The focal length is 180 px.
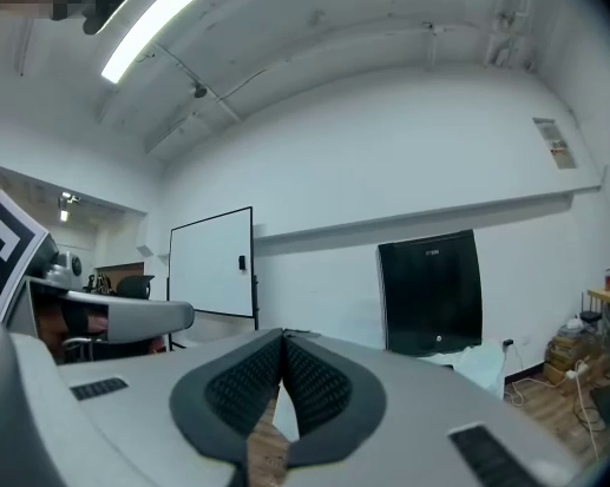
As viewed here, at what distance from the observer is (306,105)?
5.179 feet

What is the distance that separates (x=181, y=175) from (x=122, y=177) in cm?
93.2

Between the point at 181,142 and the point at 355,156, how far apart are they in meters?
2.50

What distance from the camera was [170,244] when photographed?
1.73 meters

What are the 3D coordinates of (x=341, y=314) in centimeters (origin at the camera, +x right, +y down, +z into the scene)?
(29.0, 54.7, 133.4)

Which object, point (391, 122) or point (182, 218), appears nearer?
point (391, 122)

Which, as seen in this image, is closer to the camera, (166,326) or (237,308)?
(166,326)

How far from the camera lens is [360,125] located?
4.433 ft

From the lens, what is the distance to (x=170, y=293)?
5.314ft

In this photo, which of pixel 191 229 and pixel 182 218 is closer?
pixel 191 229

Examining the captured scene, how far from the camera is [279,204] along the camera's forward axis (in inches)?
58.89

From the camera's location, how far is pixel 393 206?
1190 millimetres

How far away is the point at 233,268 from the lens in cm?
136.8

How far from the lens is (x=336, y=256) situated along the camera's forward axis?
1418 mm

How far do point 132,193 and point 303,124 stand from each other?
2.60 meters

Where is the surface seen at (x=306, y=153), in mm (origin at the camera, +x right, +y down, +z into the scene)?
(23, -794, 1484)

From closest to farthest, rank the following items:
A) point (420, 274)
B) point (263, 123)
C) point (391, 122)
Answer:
point (420, 274), point (391, 122), point (263, 123)

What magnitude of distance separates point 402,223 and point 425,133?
2.458ft

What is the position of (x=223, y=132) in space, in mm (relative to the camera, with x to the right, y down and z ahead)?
(-1040, -1477, 1964)

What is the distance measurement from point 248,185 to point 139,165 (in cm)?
214.4

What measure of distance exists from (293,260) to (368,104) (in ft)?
5.17

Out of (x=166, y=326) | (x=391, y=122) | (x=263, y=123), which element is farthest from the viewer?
(x=263, y=123)

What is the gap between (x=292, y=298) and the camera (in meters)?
1.49
